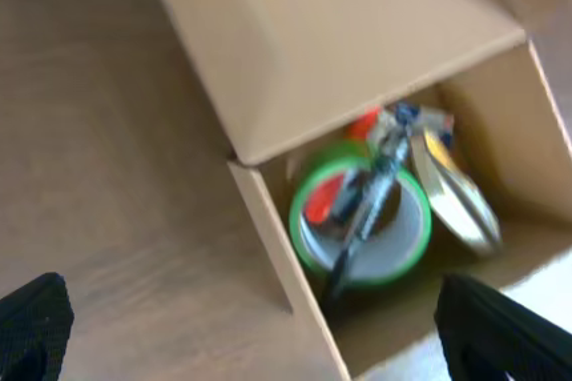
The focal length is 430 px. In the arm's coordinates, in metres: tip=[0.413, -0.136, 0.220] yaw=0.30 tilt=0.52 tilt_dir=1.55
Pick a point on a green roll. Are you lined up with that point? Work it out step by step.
Green roll: pixel (393, 252)
Where the gripper would land: (202, 199)
Gap right in the picture ~ 0.123 m
Gap up in the picture ~ -0.031 m
Picture right, in the arm's axes = (cos(yaw), sin(yaw)) = (cos(0.30), sin(0.30)) = (0.955, 0.296)
Picture up, in the arm's axes = (-sin(yaw), cos(yaw)) = (-0.296, 0.955)
Move = gap right * picture right + gap up * picture up = 0.123 * (0.955, 0.296) + (-0.031) * (-0.296, 0.955) = (0.127, 0.007) m
Goal = tip + move = (0.413, -0.136) + (0.127, 0.007) = (0.540, -0.129) m
Distance to move = sqrt(0.127**2 + 0.007**2) = 0.127 m
Lined up (within 0.02 m)? 0.127 >= 0.02, so no
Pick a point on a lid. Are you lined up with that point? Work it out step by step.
Lid: pixel (339, 0)
Where the gripper would land: (202, 199)
Gap right in the picture ~ 0.076 m
Gap up in the picture ~ 0.126 m
Picture right, in the arm's axes = (cos(yaw), sin(yaw)) = (cos(0.30), sin(0.30)) = (0.955, 0.296)
Picture up, in the arm's axes = (-sin(yaw), cos(yaw)) = (-0.296, 0.955)
Move = gap right * picture right + gap up * picture up = 0.076 * (0.955, 0.296) + 0.126 * (-0.296, 0.955) = (0.035, 0.143) m
Goal = tip + move = (0.413, -0.136) + (0.035, 0.143) = (0.448, 0.007) m
Distance to move = sqrt(0.035**2 + 0.143**2) = 0.147 m
Lined up (within 0.02 m)? 0.147 >= 0.02, so no
